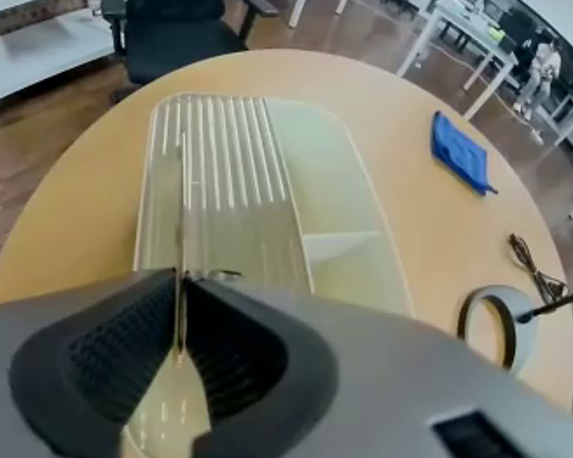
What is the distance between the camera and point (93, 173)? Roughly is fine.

About 22 centimetres.

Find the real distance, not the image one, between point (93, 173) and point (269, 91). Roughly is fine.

About 29 centimetres.

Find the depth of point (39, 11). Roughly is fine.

About 70 centimetres.

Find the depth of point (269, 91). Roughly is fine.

About 38 centimetres.

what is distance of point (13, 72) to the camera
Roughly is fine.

About 62 centimetres.

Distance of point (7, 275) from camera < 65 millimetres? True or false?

False.

